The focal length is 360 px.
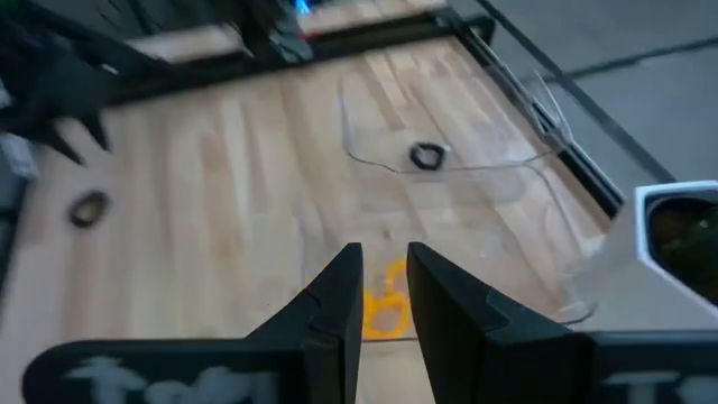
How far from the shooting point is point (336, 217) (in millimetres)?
470

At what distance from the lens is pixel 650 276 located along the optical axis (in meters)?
0.276

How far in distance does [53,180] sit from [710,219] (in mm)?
739

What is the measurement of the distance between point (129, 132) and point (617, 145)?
192.8cm

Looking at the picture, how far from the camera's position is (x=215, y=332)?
1.277 ft

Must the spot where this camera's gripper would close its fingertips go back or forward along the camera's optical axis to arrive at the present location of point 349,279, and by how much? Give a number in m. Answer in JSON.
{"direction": "back", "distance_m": 0.030}

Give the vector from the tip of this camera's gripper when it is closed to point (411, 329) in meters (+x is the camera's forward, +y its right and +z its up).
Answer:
(0.275, 0.046, -0.118)

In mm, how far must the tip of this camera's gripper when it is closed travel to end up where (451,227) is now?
365

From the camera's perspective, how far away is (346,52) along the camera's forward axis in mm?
660

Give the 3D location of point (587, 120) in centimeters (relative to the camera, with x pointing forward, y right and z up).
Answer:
(177.3, 112.8, 38.8)

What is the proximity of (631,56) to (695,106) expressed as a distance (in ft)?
1.458

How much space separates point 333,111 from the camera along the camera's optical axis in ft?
1.909

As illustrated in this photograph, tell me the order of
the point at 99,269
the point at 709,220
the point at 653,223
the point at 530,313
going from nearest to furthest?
the point at 530,313
the point at 709,220
the point at 653,223
the point at 99,269

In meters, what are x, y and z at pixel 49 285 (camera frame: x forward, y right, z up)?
(0.422, -0.360, -0.101)

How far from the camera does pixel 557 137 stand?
0.528 metres

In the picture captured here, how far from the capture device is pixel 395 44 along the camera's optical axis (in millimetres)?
677

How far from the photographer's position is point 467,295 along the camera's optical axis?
72 mm

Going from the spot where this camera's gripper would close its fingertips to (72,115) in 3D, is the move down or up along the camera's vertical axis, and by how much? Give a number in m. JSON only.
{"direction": "up", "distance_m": 0.107}

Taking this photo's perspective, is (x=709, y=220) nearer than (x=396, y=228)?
Yes

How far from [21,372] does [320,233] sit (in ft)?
1.103

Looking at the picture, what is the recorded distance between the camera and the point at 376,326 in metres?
0.381

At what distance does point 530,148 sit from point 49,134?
59.6 centimetres

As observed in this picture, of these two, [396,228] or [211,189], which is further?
[211,189]

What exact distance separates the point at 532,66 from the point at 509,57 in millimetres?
136

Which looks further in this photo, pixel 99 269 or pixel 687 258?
pixel 99 269

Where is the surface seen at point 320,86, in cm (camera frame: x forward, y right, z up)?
(61.9, -6.3, 19.2)

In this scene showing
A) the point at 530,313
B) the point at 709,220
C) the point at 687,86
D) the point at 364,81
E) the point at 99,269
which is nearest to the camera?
the point at 530,313
